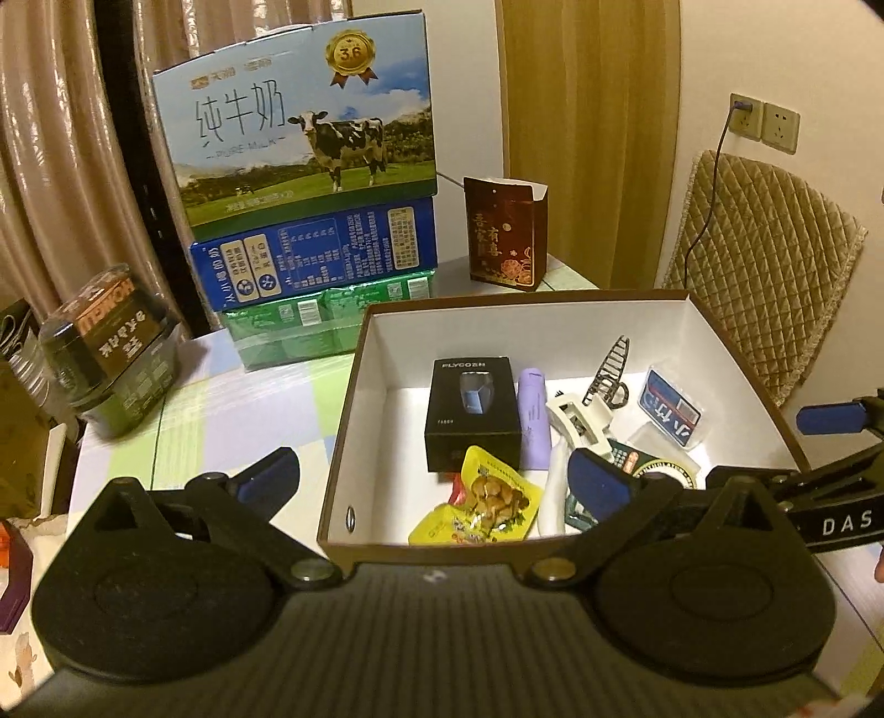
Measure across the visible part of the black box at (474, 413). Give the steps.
Real span: about 7.7 cm
Edges: (427, 415), (517, 413)
Apparent span = sqrt((517 - 427)^2 + (415 - 413)^2) = 90 px
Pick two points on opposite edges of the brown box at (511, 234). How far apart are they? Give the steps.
Real span: about 11.3 cm
Edges: (468, 233), (546, 235)
Apparent span = sqrt((546 - 468)^2 + (235 - 233)^2) = 78 px
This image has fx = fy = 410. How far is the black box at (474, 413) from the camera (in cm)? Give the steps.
Distance from the camera = focal length * real span / apparent span = 410 * 7.7 / 90 = 35.1 cm
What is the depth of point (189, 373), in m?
0.513
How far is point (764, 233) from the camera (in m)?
0.599
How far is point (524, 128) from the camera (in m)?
0.605
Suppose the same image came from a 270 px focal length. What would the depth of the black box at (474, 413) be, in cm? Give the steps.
Distance from the camera = focal length * real span / apparent span = 270 * 7.7 / 90 = 23.1 cm
